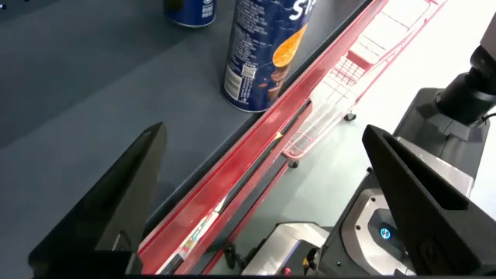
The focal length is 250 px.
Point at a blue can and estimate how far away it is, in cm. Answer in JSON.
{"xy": [263, 53], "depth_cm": 21.7}
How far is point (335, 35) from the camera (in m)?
0.391
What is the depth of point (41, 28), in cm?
28.8
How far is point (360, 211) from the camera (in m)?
0.401
